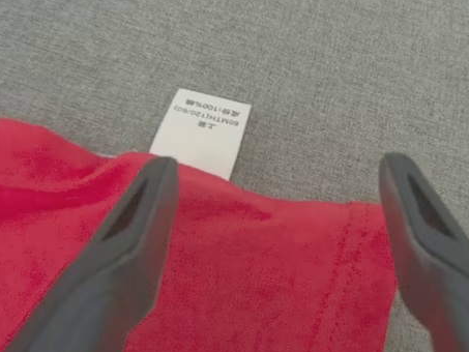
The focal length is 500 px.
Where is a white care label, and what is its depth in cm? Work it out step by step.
Position in the image: (200, 132)
Opposite edges: (165, 116), (239, 142)
Size in the image = sqrt((239 - 165)**2 + (142 - 116)**2) = 78 px
Actual size ~ 2.6 cm
Depth = focal length * actual size / size in the image = 500 * 2.6 / 78 = 16.7 cm
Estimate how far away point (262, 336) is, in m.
0.143
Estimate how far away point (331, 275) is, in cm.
14.9
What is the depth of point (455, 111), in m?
0.190
